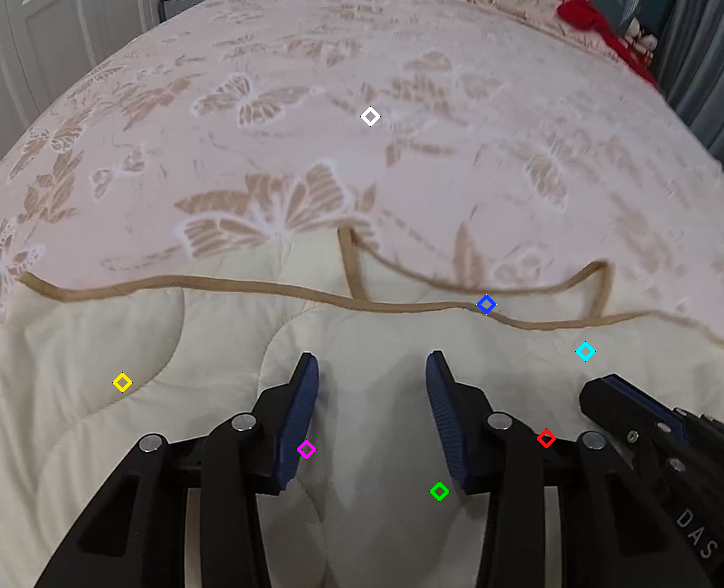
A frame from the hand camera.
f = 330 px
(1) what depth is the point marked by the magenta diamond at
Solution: roughly 11.6 cm
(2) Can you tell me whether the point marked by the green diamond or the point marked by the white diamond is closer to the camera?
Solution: the point marked by the green diamond
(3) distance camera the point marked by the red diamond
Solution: roughly 7.2 cm
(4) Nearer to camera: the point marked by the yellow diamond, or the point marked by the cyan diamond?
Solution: the point marked by the yellow diamond
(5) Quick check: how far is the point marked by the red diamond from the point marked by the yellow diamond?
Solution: roughly 16.9 cm
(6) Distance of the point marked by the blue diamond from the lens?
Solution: roughly 16.9 cm
